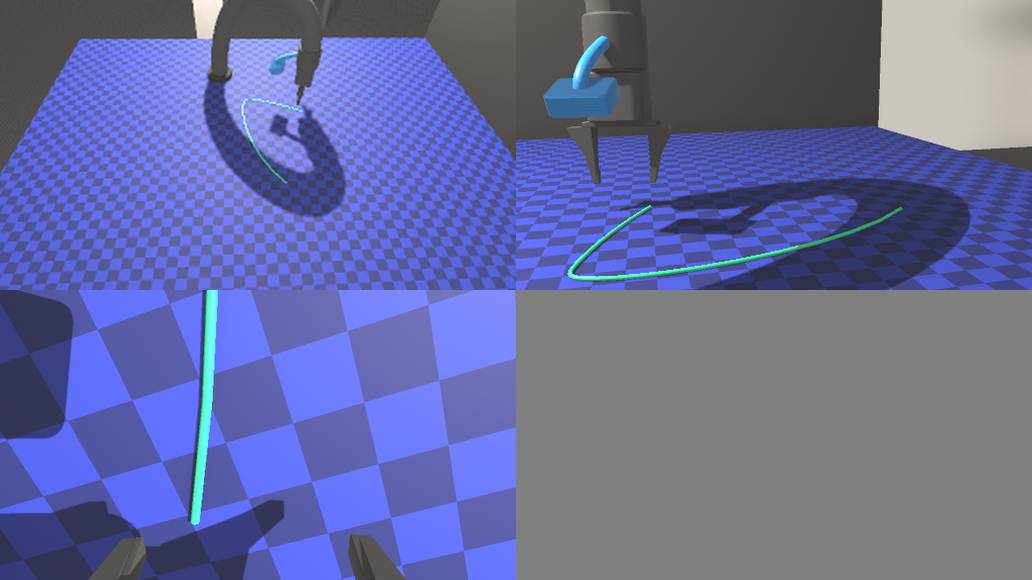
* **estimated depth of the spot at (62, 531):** 16.0 centimetres
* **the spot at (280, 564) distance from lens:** 16.5 centimetres
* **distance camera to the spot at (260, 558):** 16.4 centimetres
